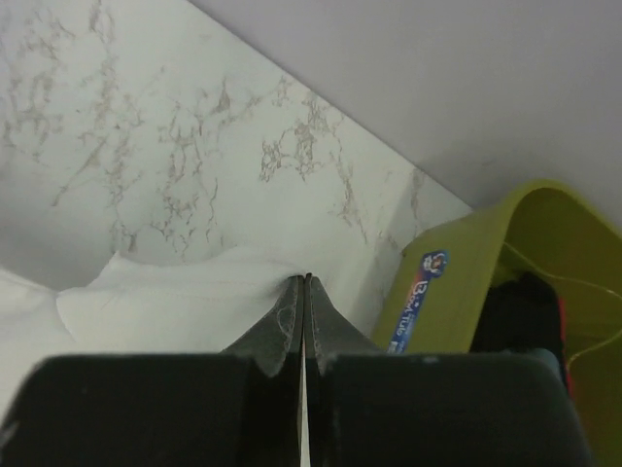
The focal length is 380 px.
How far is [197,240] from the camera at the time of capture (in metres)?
0.38

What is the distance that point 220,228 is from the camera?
1.291 feet

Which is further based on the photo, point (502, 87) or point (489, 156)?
point (489, 156)

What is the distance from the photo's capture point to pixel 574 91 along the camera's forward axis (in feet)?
1.07

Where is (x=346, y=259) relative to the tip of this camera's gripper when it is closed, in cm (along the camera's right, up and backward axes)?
(4.5, -0.8, -29.0)

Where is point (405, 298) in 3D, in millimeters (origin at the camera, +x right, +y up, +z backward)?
(98, -64, -385)

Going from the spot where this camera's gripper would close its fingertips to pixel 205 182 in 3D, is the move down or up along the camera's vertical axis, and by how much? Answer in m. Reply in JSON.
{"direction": "up", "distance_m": 0.075}

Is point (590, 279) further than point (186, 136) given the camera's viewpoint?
Yes

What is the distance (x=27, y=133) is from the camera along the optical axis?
1.133 feet

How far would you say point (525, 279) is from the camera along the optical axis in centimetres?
46.6

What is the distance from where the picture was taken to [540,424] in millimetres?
30

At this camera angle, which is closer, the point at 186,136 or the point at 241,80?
the point at 186,136

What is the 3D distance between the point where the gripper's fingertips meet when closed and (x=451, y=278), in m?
0.22

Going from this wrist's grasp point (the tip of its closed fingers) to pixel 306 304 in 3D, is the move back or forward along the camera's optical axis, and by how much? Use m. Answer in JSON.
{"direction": "back", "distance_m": 0.034}

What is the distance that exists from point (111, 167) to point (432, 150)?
1.182ft

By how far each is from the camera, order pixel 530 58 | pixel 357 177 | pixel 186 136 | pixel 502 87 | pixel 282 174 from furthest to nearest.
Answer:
pixel 357 177
pixel 282 174
pixel 186 136
pixel 502 87
pixel 530 58

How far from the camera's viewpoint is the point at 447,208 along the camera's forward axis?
50.9cm

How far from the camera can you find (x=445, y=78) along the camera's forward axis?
37.3cm

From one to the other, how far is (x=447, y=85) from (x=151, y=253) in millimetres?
335

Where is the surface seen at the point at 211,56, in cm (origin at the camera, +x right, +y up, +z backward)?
(-11.0, 20.0, -42.6)

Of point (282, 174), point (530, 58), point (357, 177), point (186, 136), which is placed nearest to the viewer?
point (530, 58)

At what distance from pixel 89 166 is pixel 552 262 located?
51.2 cm

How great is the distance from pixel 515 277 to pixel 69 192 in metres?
0.52

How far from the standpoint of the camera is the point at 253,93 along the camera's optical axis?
1.433ft

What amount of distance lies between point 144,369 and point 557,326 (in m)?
0.47

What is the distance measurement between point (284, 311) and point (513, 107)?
14.26 inches

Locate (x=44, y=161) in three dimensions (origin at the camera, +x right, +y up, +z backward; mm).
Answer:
(-244, 67, -346)
